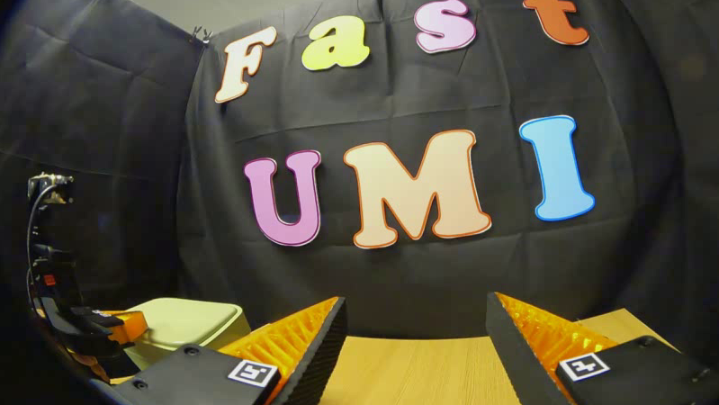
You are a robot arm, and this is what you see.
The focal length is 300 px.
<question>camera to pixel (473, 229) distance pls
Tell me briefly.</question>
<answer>660 millimetres, roughly.</answer>
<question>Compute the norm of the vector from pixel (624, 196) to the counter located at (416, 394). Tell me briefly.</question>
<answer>Roughly 718 millimetres.</answer>
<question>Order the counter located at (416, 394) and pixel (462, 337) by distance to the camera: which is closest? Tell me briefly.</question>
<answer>The counter located at (416, 394), by the look of it.</answer>
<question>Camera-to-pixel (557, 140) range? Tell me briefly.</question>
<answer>Close to 581 millimetres.</answer>
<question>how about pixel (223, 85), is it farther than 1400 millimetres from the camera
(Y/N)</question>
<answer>N.</answer>
